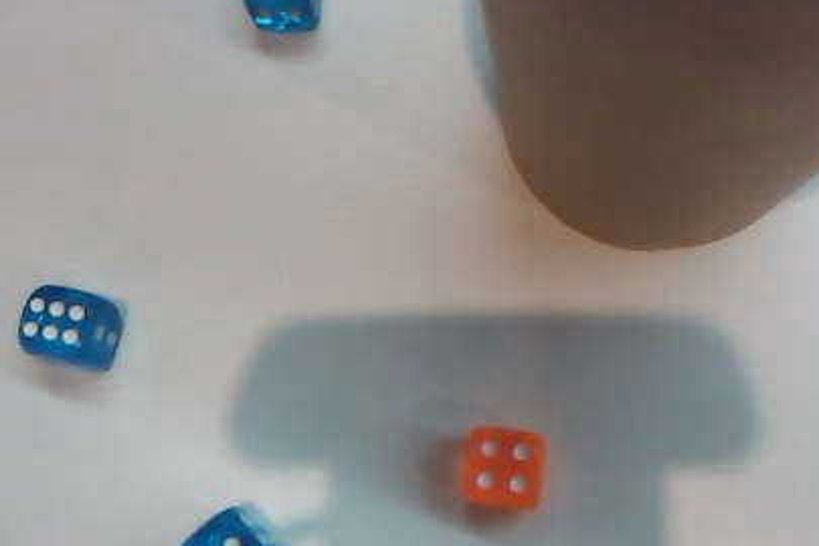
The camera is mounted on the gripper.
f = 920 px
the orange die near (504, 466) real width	0.012 meters
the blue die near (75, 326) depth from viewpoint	0.144 meters
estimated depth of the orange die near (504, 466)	0.136 meters
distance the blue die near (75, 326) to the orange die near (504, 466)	0.070 meters
